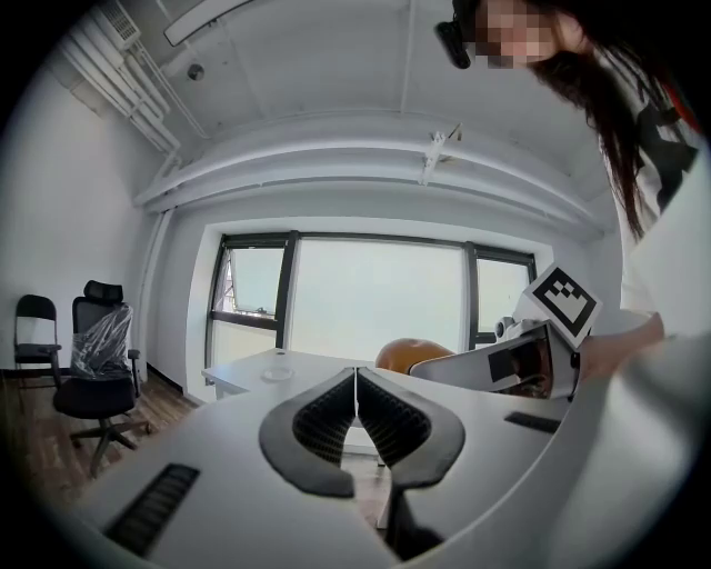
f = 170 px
Question: Which is nearer to us in this shot, the spot at pixel (201,317) or the plate at (276,375)?
Answer: the plate at (276,375)

Question: What's the distance to the spot at pixel (322,285) from the camera position (meters)?
Answer: 1.49 m

Question: From this vantage point, how far off is the food at (411,355) (meters)?
Answer: 0.13 m

Question: So how far away from us is the spot at pixel (490,289) in this picture (meters)?
Answer: 1.36 m

Question: How far does the spot at pixel (477,296) lie from the point of view of this shot (meters)?
Answer: 1.32 m

